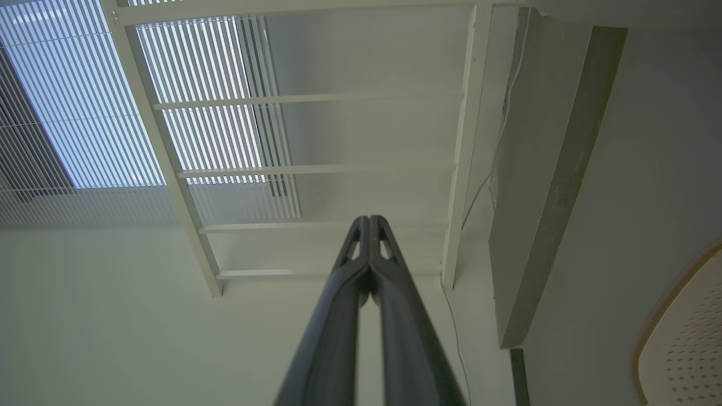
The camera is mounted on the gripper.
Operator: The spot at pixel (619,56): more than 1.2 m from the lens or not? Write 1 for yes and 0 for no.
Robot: 0
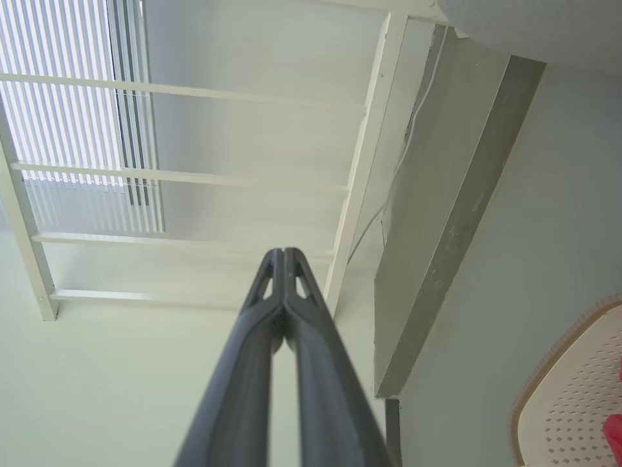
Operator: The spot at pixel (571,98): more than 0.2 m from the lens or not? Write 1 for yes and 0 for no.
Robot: 1
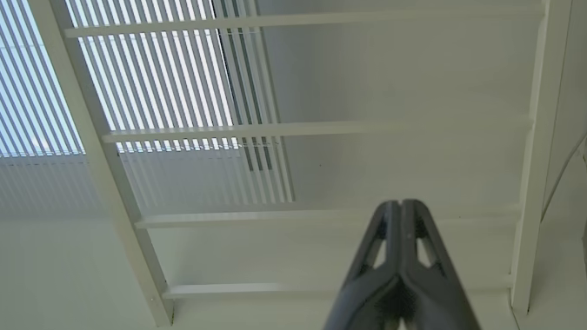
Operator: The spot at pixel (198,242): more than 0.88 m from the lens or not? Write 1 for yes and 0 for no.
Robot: 1
